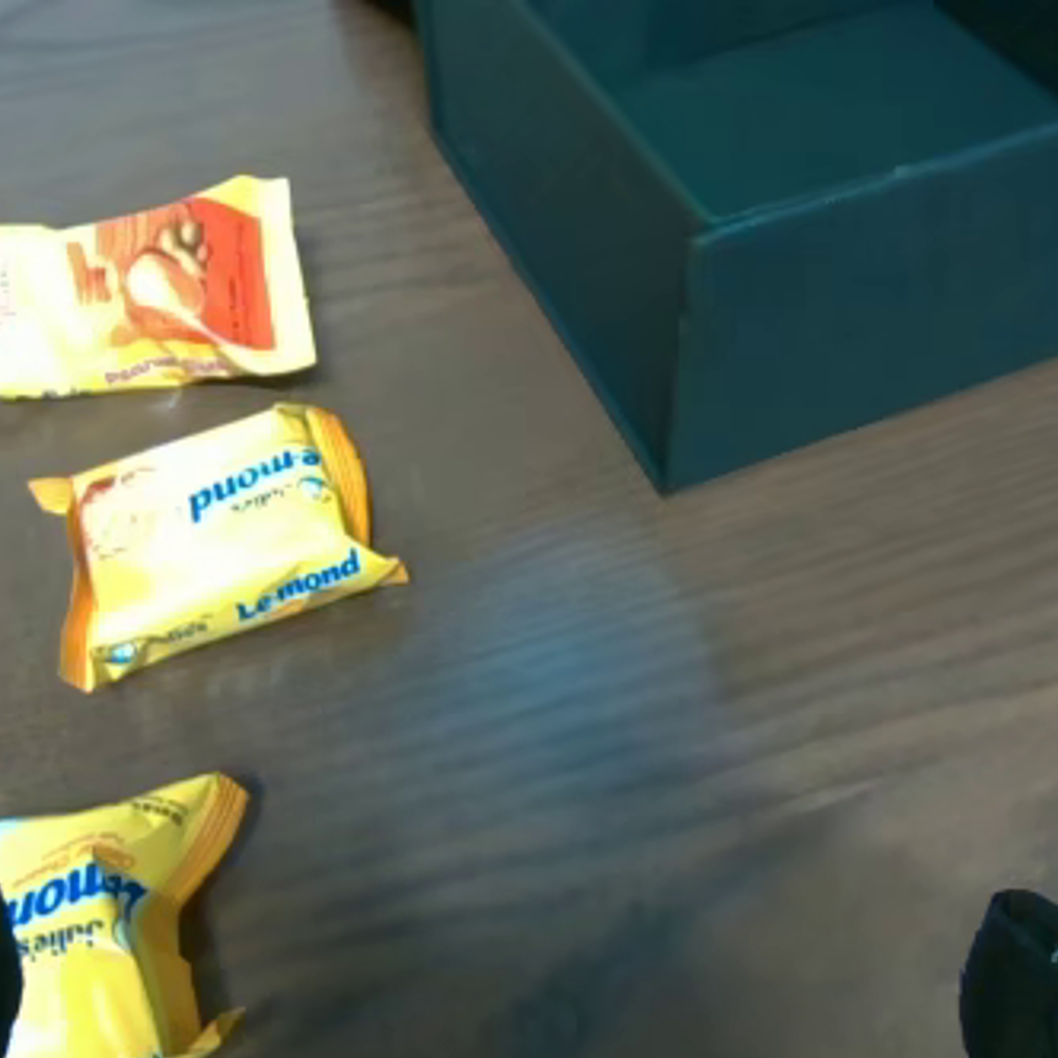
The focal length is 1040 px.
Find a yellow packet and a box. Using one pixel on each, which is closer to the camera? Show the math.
Yellow packet: at (144, 301), depth ≈ 28.0 cm
Box: at (839, 202), depth ≈ 20.3 cm
Compare the depths: 20.3 < 28.0
Closer: box
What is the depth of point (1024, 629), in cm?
23.2
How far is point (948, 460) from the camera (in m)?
0.262
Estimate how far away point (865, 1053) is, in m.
0.184
